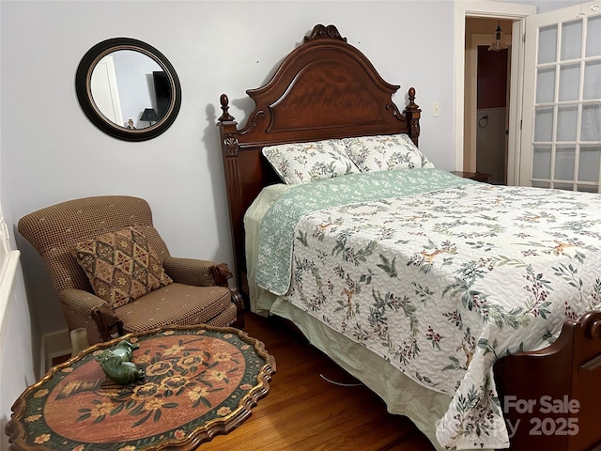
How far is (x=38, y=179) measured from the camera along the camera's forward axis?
7.71 feet

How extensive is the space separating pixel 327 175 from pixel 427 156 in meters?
1.34

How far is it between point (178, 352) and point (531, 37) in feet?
13.1

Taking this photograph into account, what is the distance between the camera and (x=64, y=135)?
94.0 inches

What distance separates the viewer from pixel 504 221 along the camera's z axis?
5.94ft

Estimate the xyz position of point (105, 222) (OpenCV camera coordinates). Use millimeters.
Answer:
(-1030, -17, 2312)

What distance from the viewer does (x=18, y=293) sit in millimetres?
1926

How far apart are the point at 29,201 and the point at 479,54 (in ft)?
18.6

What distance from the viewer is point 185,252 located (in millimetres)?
2832

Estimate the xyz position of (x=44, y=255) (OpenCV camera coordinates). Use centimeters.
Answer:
(-124, 14, 212)

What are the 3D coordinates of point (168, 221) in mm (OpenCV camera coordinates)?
(-829, -27, 2748)

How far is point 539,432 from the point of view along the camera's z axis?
128cm

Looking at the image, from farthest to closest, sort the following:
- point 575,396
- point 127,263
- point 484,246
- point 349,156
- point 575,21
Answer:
1. point 575,21
2. point 349,156
3. point 127,263
4. point 484,246
5. point 575,396

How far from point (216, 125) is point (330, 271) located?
4.46ft

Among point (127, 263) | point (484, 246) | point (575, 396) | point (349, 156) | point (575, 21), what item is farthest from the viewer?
point (575, 21)

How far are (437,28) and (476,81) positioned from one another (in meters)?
2.15

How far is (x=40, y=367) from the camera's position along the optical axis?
2213mm

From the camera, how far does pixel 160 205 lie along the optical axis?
271cm

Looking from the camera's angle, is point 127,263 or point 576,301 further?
point 127,263

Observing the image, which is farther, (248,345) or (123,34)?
(123,34)

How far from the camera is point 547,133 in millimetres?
3836

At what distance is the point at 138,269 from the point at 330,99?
1748 mm

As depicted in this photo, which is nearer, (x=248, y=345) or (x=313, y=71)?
(x=248, y=345)
